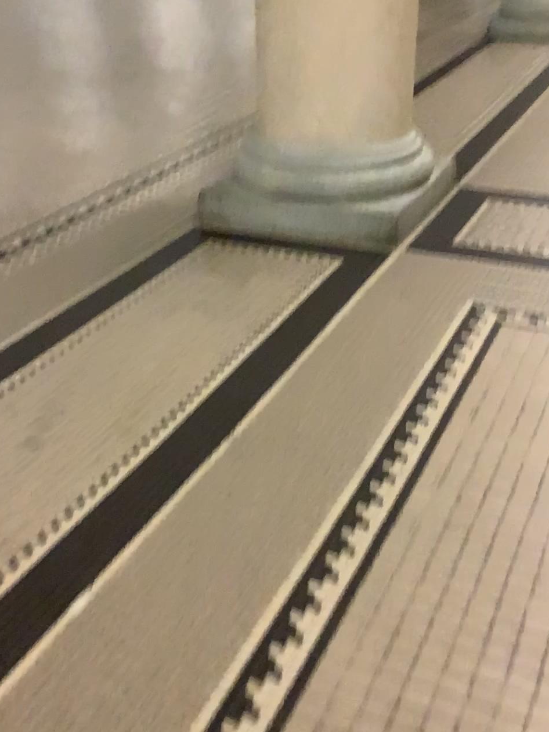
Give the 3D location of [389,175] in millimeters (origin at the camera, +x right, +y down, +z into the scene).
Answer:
(378, -625, 3044)

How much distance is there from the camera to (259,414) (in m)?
2.08

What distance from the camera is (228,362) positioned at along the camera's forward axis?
7.56ft

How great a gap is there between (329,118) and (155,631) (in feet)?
6.48

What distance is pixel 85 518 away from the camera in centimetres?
173

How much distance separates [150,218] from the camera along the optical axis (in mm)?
3283

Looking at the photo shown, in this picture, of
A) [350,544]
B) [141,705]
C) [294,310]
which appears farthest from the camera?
[294,310]

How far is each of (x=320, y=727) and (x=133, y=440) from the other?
845 millimetres

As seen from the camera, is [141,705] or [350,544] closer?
[141,705]

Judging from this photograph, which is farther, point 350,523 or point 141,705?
point 350,523

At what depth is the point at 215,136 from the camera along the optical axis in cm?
422

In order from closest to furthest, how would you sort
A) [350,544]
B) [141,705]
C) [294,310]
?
1. [141,705]
2. [350,544]
3. [294,310]

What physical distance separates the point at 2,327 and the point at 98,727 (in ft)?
4.64

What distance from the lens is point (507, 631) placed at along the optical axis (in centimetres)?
146

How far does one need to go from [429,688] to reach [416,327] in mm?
1251

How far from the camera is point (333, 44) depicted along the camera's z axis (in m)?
2.86

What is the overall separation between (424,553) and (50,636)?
654 mm

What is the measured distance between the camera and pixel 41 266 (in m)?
2.88

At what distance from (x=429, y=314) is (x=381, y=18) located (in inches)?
39.0

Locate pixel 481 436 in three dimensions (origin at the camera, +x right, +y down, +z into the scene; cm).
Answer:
(44, 15, 199)

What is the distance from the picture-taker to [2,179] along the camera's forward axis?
12.3 feet

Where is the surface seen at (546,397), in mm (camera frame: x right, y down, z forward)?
(621, 71, 2130)
